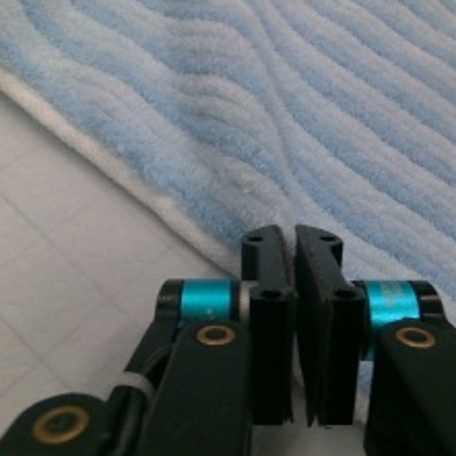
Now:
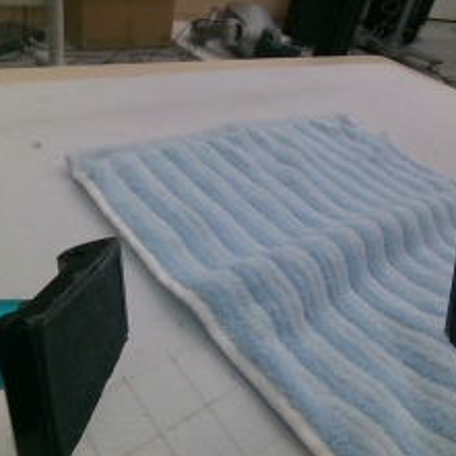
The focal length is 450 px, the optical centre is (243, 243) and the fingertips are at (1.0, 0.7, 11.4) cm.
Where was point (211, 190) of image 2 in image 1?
out of view
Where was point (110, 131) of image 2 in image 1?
out of view
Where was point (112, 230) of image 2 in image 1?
out of view
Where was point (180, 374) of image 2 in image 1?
out of view
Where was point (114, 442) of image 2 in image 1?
out of view
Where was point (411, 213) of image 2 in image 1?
out of view
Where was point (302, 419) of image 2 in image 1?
[19, 82]
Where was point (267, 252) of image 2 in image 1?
out of view
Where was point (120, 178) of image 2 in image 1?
out of view
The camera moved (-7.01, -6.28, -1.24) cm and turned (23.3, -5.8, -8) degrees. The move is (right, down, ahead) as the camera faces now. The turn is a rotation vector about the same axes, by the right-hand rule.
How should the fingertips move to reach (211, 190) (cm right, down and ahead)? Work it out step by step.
Same point in image 1: out of view, so can't triangulate
Depth by eye ~ 27.3 cm
Right of the camera = (x - centre x) * depth / focal length = (211 - 243) * 27.3 / 450 = -1.9 cm
Down from the camera = (y - centre y) * depth / focal length = (190 - 243) * 27.3 / 450 = -3.2 cm
Offset = (right, down, depth) - fingertips = (-1.9, -3.2, 27.3) - (1.0, 0.7, 11.4) = (-2.9, -3.9, 15.9) cm
Between the fingers? no
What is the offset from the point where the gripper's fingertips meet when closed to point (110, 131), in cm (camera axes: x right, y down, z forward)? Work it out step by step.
Same point in image 1: out of view, so can't triangulate
Depth by eye ~ 30.4 cm
Right of the camera ~ -9.1 cm
Down from the camera ~ -7.7 cm
Offset = (right, down, depth) - fingertips = (-9.1, -7.7, 30.4) - (1.0, 0.7, 11.4) = (-10.1, -8.4, 19.0) cm
Between the fingers? no
